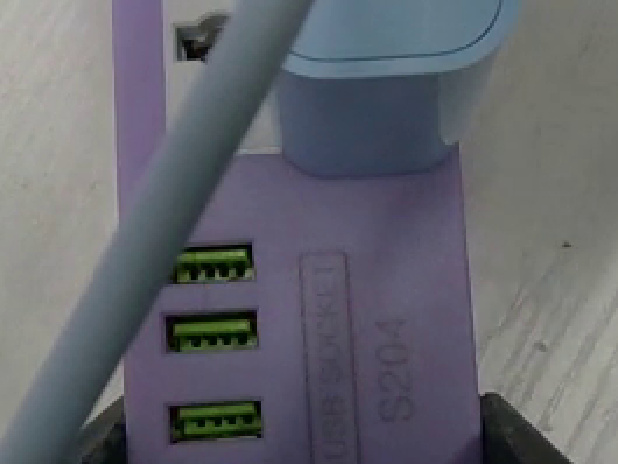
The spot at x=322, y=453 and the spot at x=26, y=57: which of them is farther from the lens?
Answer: The spot at x=26, y=57
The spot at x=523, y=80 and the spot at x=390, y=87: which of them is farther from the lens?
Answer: The spot at x=523, y=80
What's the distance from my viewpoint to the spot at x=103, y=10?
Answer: About 16.4 centimeters
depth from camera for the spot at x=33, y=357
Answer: About 15.5 centimeters
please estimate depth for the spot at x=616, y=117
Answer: About 16.1 centimeters
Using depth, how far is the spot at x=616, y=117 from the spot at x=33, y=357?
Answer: About 11.0 centimeters
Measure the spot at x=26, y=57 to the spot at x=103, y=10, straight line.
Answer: About 1.6 centimeters
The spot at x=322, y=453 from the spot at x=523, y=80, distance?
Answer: About 7.9 centimeters
